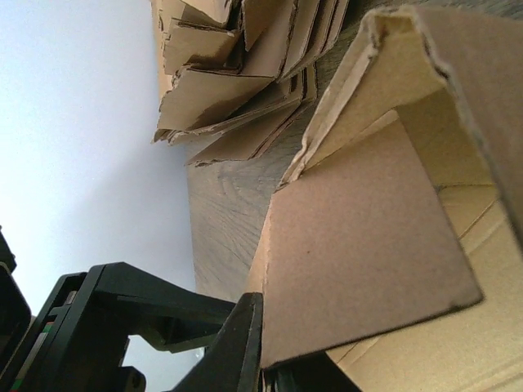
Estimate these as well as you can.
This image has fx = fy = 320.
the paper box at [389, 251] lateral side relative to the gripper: Right.
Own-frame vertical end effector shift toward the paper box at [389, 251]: Up.
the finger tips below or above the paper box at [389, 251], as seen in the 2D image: Below.
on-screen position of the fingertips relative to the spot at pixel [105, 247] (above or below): Below.
